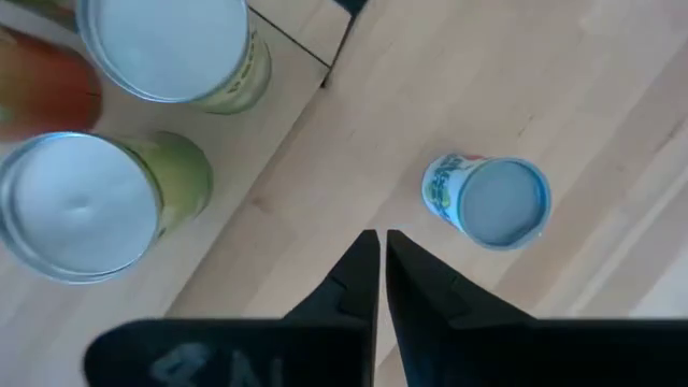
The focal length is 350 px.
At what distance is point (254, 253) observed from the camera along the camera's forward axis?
30.7 centimetres

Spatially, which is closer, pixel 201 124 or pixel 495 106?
pixel 201 124

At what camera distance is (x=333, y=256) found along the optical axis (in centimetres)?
31.4

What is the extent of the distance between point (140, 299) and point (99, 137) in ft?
0.51

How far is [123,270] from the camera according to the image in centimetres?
16.1

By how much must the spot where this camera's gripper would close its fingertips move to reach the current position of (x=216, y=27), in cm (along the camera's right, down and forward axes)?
(-6.5, -8.9, 4.0)

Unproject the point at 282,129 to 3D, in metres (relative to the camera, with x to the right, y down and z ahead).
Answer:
(-0.045, -0.045, 0.253)

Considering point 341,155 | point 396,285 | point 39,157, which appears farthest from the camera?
point 341,155

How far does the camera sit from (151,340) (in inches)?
1.34

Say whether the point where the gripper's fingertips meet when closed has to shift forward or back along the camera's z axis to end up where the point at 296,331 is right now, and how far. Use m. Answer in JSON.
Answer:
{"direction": "back", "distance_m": 0.074}

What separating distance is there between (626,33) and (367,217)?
0.930 feet

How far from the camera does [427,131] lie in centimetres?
30.6

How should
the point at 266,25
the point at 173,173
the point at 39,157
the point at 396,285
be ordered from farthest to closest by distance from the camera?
1. the point at 266,25
2. the point at 173,173
3. the point at 39,157
4. the point at 396,285

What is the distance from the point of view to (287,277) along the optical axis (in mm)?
313

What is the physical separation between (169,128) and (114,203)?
10.2 centimetres

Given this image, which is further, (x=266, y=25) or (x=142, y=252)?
(x=266, y=25)

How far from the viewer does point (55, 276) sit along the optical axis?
0.16m

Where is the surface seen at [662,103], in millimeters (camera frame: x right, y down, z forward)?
(296, -82, 322)

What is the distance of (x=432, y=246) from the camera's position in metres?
0.32

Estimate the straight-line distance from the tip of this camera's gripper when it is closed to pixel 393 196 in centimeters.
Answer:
20.5

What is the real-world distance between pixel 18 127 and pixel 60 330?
16.2cm

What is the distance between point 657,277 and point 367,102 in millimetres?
343

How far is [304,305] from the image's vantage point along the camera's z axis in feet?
0.21

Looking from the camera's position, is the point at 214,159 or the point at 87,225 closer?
the point at 87,225

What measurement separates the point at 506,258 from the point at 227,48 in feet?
0.99

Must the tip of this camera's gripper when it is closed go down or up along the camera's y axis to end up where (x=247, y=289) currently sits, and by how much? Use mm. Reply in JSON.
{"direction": "down", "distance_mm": 69}

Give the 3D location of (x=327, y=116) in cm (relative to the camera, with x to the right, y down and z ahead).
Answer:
(-1.4, -6.3, 29.5)
